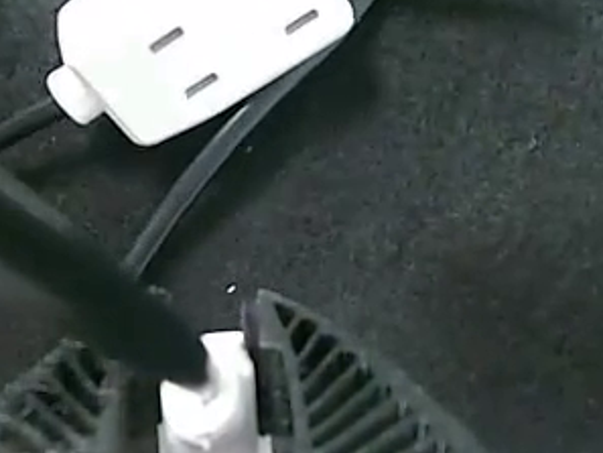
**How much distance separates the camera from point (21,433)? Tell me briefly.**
Point (21,433) sits about 9.9 centimeters away.

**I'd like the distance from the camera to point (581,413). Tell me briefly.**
Roughly 17.0 centimeters.

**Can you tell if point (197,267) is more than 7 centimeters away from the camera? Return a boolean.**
True

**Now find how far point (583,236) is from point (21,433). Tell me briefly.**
Estimated: 11.4 centimeters.

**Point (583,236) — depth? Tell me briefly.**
17.4 centimeters from the camera.

